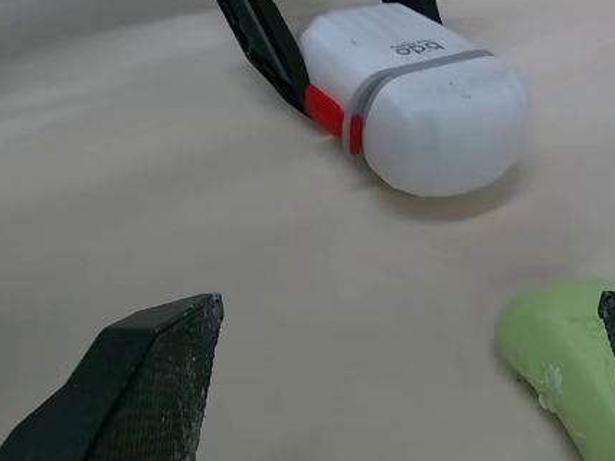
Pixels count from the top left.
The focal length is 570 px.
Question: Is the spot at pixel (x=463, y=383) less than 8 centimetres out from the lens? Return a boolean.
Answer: false

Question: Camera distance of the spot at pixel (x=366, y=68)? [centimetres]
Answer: Approximately 21.1 centimetres.

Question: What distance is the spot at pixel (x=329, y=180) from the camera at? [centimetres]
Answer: I'd say 22.3 centimetres.

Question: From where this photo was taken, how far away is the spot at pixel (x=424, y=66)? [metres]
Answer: 0.208 metres from the camera.

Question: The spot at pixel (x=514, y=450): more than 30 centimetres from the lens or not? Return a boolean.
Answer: false

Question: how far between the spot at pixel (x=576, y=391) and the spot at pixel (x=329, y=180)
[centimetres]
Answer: Best guess: 12.2 centimetres.

